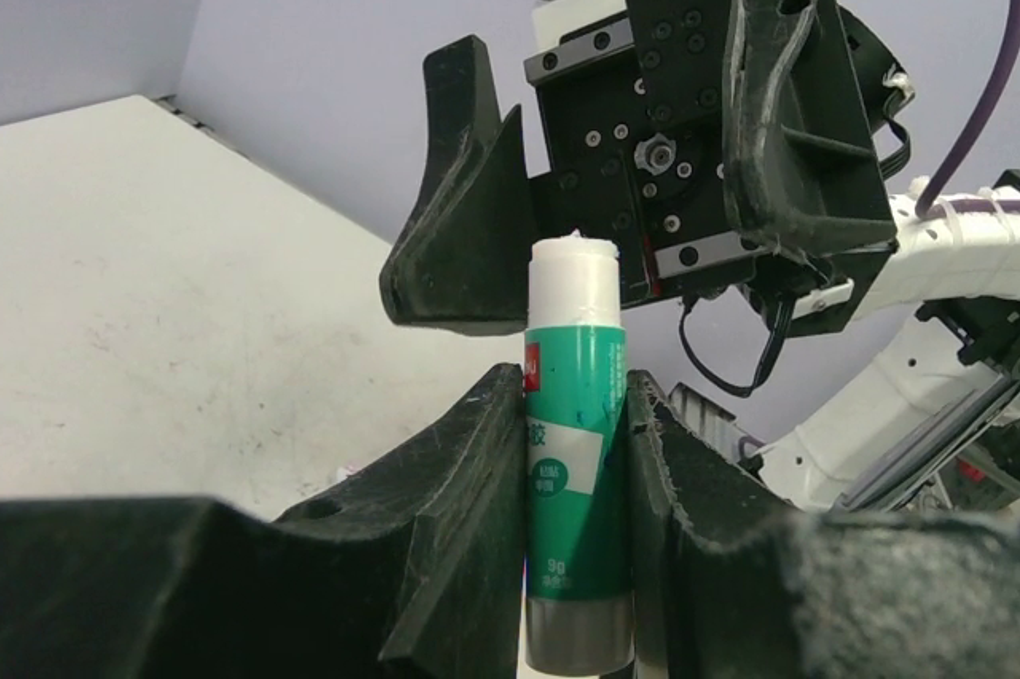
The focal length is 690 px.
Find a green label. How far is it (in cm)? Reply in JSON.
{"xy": [576, 353], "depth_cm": 12.4}
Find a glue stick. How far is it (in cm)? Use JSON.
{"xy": [580, 611], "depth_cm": 11.5}
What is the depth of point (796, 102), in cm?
19.1
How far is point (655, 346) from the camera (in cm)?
90.5
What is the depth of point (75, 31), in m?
0.66
